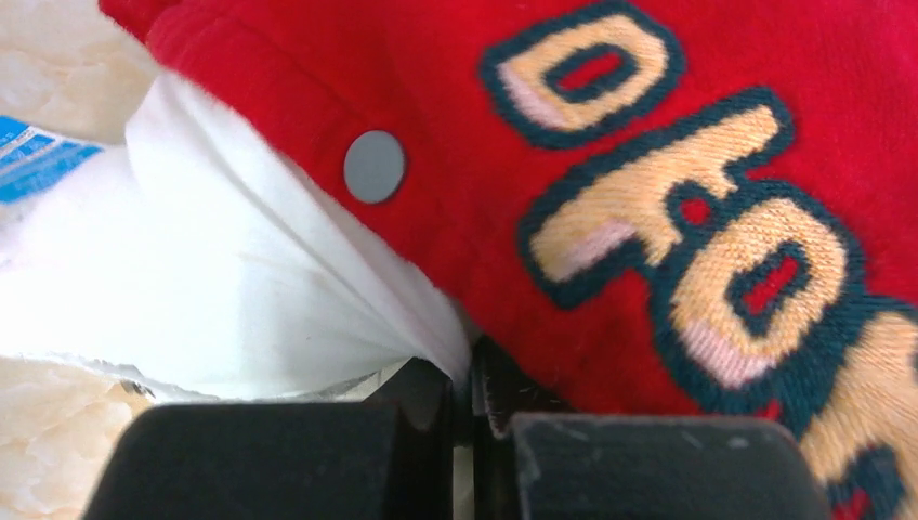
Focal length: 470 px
I'm about to grab the grey snap. How wide is it? Answer in millimeters. Digits only.
15
How far away from the viewer does the blue label sit? Answer in millimeters. Digits only.
189
What is the true 3D distance from the blue label seen at (31, 160) to the white pillow seen at (217, 283)? Answer in millimeters. Digits only.
129
